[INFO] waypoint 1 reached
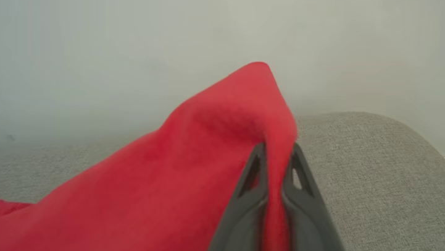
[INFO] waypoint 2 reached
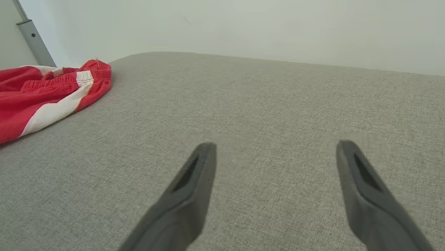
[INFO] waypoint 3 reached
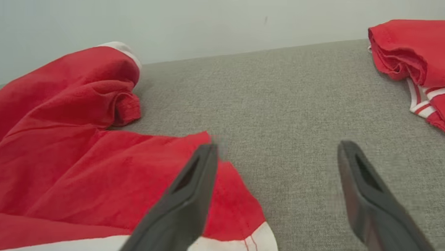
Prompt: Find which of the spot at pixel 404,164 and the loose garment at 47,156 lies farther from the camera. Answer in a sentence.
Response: My answer is the loose garment at 47,156.

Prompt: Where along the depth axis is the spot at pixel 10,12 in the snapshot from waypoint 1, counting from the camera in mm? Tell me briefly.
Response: Close to 386 mm.

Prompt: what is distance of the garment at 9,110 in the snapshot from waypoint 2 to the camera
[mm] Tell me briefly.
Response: 404 mm.

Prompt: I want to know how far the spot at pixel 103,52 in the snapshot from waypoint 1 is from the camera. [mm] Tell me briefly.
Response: Roughly 416 mm from the viewpoint.

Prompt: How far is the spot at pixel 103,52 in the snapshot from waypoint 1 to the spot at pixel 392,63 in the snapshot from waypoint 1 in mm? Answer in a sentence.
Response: The distance is about 408 mm.

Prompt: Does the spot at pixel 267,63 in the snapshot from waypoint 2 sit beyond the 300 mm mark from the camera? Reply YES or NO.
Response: YES

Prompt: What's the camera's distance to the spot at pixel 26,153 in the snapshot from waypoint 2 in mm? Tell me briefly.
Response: 353 mm, roughly.

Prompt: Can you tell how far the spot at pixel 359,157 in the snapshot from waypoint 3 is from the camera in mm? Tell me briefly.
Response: About 90 mm.

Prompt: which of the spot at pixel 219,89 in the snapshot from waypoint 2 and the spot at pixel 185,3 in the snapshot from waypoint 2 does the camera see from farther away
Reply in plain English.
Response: The spot at pixel 185,3 in the snapshot from waypoint 2, by depth.

